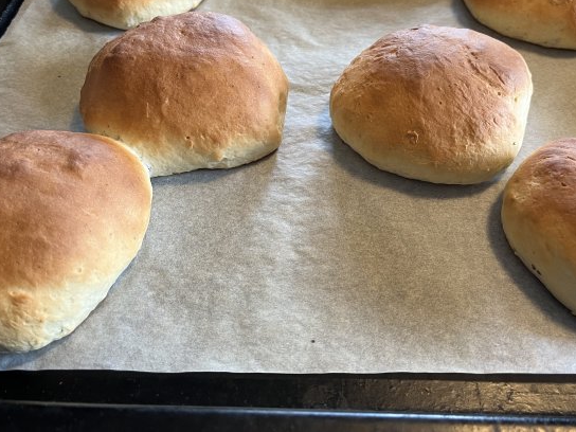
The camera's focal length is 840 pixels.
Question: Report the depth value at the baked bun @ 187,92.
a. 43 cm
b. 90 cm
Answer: a

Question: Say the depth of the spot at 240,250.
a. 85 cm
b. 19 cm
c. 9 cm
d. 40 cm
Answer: d

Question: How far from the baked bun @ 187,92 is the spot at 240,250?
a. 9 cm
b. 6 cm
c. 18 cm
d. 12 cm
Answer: a

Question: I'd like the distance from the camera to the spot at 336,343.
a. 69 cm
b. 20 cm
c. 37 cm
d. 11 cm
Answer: c

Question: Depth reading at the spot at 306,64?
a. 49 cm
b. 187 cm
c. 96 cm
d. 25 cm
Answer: a

